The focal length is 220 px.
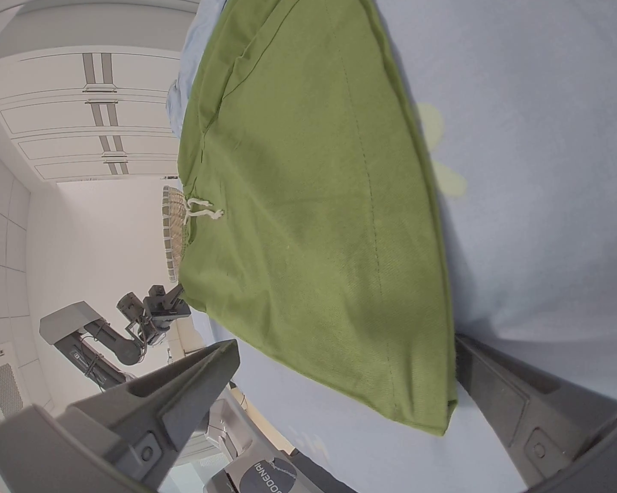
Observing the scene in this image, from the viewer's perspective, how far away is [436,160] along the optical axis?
0.061 meters

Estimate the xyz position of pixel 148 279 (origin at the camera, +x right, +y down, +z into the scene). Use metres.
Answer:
(-2.429, 0.516, 2.996)

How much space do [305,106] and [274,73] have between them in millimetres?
62

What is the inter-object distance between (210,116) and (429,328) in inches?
12.56

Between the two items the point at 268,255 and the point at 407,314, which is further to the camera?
the point at 268,255

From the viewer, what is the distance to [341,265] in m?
0.097

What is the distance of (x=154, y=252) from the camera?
3083 mm

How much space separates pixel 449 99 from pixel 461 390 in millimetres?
107

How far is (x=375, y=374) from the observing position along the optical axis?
0.089 m

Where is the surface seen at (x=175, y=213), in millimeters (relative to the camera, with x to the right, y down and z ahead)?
(-341, -79, 525)

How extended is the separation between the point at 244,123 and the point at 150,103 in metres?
1.704

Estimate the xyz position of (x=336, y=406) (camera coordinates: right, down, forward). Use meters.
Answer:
(0.015, 0.100, 0.121)

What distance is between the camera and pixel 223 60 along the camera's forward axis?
0.619ft

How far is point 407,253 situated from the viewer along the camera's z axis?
0.236 ft

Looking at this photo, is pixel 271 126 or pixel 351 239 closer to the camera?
pixel 351 239

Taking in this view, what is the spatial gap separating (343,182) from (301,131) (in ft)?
0.162

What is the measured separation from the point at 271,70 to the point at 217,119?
0.438 ft

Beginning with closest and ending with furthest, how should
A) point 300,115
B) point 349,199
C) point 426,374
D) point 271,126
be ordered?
point 426,374 < point 349,199 < point 300,115 < point 271,126

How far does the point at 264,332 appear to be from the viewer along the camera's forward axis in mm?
168

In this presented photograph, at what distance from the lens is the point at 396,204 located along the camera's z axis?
0.075 metres

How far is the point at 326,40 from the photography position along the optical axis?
94mm

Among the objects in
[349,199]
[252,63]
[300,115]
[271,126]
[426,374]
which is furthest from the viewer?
[252,63]

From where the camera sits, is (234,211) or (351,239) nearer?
(351,239)
